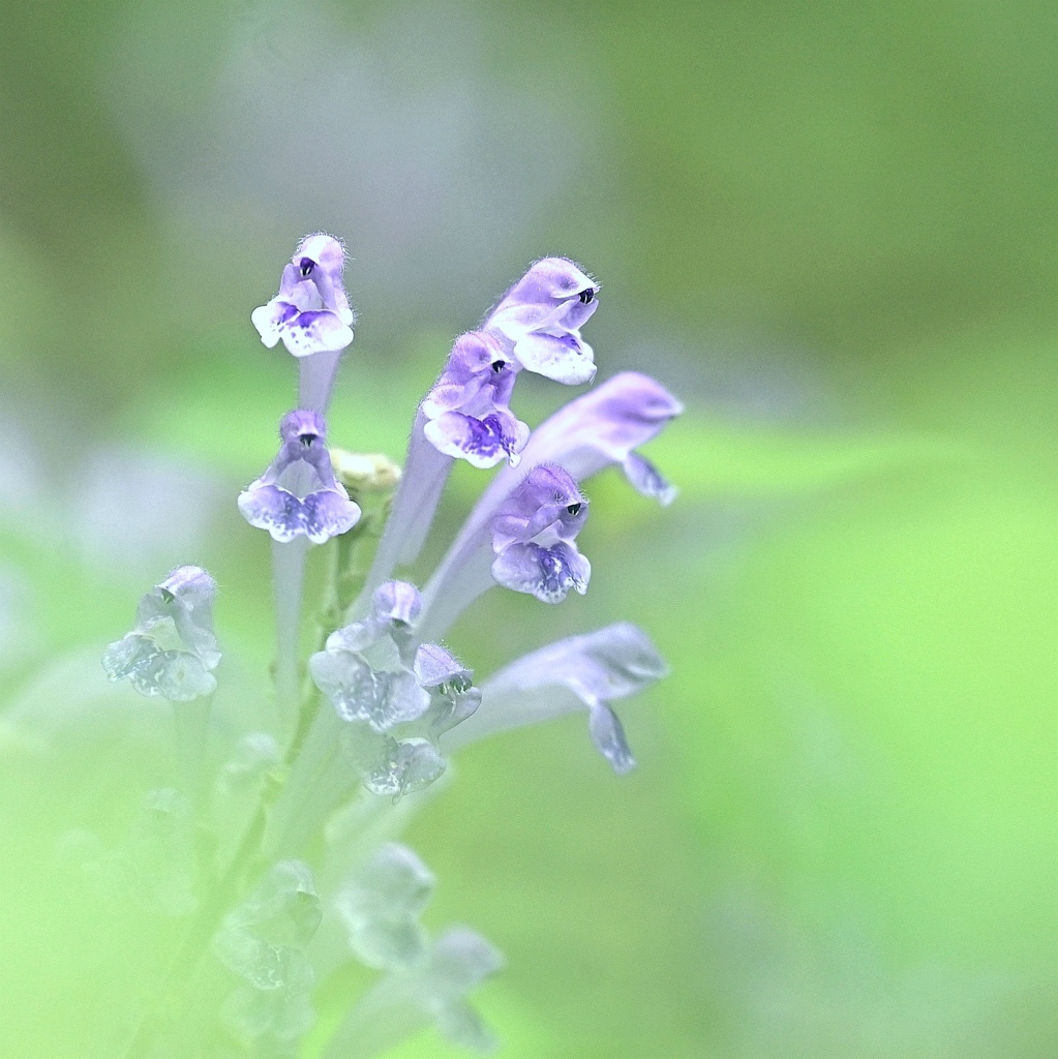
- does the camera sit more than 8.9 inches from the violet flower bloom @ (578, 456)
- no
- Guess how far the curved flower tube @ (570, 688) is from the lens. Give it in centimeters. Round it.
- 11 centimeters
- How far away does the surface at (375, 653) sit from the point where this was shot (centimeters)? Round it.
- 10 centimeters
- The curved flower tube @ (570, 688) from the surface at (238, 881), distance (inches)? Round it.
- 1 inch
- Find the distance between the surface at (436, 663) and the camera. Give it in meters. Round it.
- 0.10 meters
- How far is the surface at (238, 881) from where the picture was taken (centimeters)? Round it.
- 11 centimeters
